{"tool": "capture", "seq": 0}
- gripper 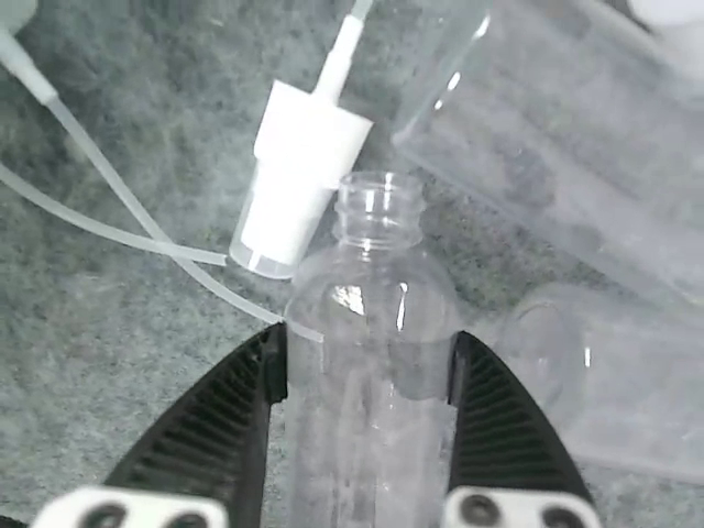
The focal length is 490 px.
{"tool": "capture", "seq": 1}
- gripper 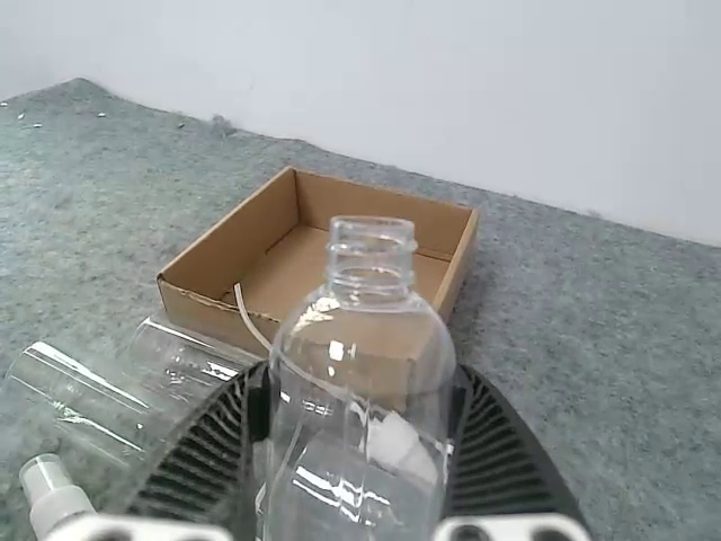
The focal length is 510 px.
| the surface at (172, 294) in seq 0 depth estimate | 0.138 m |
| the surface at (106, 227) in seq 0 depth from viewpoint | 0.130 m |
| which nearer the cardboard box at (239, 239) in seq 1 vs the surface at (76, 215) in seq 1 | The cardboard box at (239, 239) in seq 1 |
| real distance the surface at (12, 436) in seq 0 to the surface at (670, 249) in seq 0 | 0.204 m |
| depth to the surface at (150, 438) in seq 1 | 0.261 m |
